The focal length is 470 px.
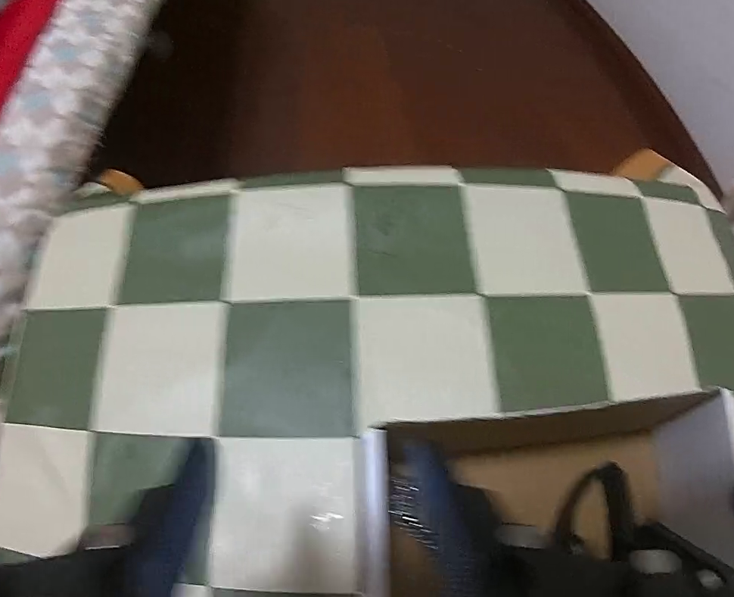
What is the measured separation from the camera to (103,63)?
0.42m

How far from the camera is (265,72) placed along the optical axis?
1.06 metres

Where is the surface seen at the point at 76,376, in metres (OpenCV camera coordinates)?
(-0.174, 0.046, 0.237)

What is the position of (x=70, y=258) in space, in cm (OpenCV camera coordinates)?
(-20.4, -3.1, 27.5)

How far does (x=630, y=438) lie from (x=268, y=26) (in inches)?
53.67

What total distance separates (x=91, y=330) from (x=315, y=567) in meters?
0.19

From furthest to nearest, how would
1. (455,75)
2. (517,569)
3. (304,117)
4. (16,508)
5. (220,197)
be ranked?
(455,75)
(304,117)
(220,197)
(16,508)
(517,569)

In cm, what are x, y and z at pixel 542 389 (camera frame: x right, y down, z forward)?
(10.0, 4.9, 24.6)

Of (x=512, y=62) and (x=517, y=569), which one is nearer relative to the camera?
(x=517, y=569)

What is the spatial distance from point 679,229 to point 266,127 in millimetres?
867

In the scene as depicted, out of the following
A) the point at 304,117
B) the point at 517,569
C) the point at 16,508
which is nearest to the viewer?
the point at 517,569

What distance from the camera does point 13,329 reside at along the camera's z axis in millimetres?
279

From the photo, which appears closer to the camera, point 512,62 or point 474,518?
point 474,518

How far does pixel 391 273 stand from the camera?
0.903 feet

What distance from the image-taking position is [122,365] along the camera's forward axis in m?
0.24

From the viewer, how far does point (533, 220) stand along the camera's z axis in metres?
0.30

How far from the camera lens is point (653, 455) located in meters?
0.23

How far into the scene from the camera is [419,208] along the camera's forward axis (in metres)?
0.30

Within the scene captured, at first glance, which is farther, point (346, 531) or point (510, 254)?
point (510, 254)

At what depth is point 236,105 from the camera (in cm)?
100.1

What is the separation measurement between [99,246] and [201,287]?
0.292 feet

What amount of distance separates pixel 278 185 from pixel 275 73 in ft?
3.01

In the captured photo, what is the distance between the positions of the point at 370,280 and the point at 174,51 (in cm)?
122.7
